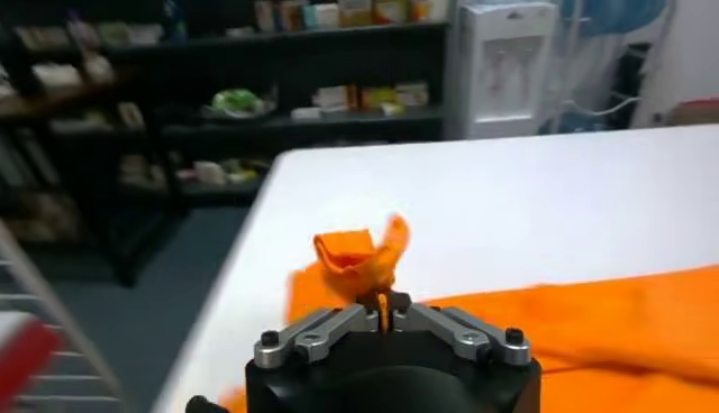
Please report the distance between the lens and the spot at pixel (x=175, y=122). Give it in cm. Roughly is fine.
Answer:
The range from the camera to the spot at pixel (x=175, y=122) is 181cm.
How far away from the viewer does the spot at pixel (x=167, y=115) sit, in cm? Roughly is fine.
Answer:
From the viewpoint of this photo, the spot at pixel (x=167, y=115) is 182cm away.
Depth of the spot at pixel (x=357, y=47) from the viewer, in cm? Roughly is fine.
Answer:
Looking through the camera, the spot at pixel (x=357, y=47) is about 175cm away.
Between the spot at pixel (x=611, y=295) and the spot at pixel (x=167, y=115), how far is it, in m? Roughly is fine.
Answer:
Going straight from the spot at pixel (x=167, y=115) to the spot at pixel (x=611, y=295) covers 1.98m.
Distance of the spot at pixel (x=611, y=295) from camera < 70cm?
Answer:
yep
